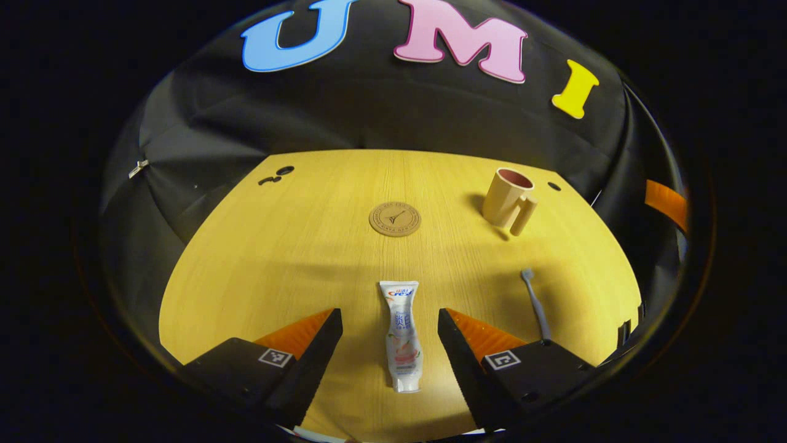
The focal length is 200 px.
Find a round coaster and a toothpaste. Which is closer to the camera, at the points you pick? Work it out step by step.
Round coaster: pixel (395, 217), depth ≈ 33.4 cm
Toothpaste: pixel (406, 357), depth ≈ 15.8 cm
Depths: 15.8 < 33.4
Closer: toothpaste
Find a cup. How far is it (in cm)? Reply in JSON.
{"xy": [512, 186], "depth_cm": 26.1}
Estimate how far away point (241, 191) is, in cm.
37.4
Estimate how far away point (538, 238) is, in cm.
30.9
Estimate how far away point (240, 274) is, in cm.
21.7
